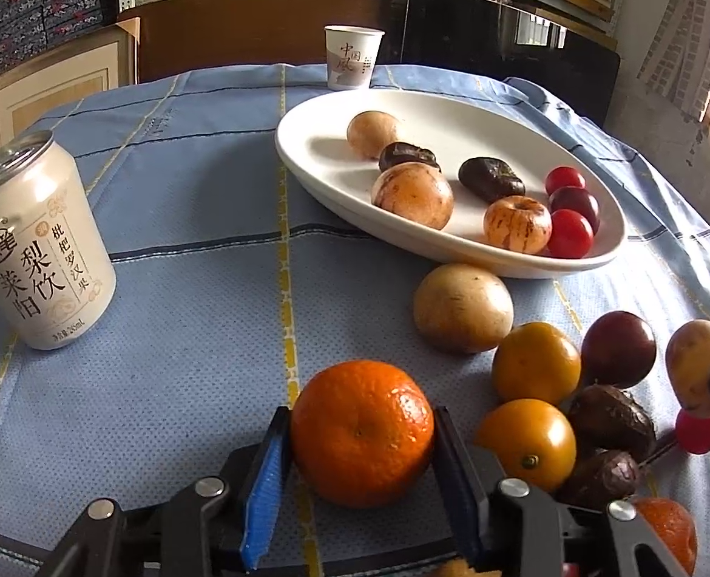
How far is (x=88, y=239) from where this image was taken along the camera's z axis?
0.445 ft

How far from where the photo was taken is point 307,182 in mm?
185

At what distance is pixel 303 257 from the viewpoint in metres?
0.20

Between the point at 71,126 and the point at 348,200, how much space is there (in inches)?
17.11

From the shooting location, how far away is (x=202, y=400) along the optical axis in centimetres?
13.4

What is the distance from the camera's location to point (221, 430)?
0.13 meters

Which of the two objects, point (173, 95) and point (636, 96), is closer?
point (173, 95)

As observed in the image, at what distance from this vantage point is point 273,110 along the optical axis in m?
0.36

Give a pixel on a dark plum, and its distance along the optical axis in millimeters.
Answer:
(618,347), 138 millimeters

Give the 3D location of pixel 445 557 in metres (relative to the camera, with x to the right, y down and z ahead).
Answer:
(0.031, 0.090, 0.100)

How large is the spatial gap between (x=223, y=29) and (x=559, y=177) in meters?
1.17

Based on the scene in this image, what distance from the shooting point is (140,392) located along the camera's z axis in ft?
0.43

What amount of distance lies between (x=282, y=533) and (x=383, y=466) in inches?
1.84

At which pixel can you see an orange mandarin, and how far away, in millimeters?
(363, 432), 95 millimeters

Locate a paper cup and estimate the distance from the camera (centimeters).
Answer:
(354, 56), 39.0 centimeters

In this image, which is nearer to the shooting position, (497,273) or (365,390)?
(365,390)

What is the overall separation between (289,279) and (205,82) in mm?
418

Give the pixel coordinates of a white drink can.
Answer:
[36,256]

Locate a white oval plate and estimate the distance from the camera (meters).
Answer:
(487,139), 0.327 meters

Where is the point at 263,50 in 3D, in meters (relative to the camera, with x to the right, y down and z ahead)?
(-0.297, -0.783, 1.014)

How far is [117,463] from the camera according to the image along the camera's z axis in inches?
4.31

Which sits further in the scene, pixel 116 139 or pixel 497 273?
pixel 116 139
